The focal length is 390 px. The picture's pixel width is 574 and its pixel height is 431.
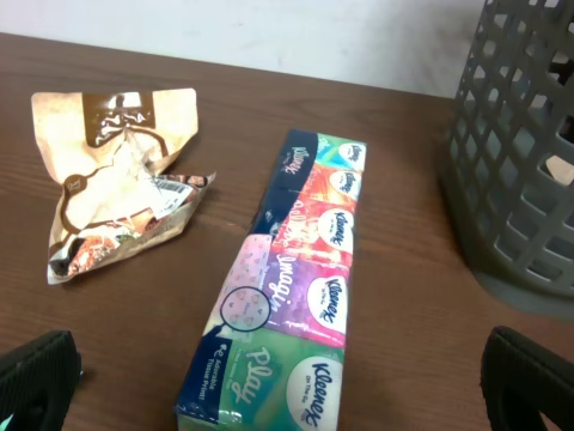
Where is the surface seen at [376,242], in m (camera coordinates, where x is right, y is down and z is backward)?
(0.076, 0.023, -0.343)

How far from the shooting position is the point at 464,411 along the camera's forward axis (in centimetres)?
24.3

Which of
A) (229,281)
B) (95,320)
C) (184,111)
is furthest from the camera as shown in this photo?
(184,111)

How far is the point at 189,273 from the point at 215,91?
31.2 centimetres

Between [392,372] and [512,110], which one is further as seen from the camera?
[512,110]

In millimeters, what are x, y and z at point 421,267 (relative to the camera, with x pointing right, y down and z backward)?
(110, 43, -327)

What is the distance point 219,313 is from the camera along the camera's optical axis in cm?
20.5

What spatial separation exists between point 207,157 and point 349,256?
0.720 ft

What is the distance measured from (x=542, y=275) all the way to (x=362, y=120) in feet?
0.970

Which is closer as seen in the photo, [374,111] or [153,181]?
[153,181]

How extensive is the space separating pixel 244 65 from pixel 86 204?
37.4 cm

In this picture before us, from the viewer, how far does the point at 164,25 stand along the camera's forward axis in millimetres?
566

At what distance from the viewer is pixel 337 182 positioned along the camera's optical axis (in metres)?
0.298

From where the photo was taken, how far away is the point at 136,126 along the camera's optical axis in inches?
14.71

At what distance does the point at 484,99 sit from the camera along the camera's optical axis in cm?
32.8

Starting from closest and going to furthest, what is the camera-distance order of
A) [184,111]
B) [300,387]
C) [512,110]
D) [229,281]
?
[300,387], [229,281], [512,110], [184,111]

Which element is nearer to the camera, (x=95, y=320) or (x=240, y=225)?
(x=95, y=320)

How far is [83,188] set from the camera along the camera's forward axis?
0.326 m

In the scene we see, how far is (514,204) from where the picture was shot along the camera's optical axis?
0.263m

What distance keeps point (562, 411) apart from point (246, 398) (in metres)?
0.135

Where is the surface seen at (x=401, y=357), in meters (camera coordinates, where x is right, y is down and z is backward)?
(0.076, 0.095, -0.264)

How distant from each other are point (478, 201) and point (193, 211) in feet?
0.747

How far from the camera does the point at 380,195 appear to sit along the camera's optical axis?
1.289ft
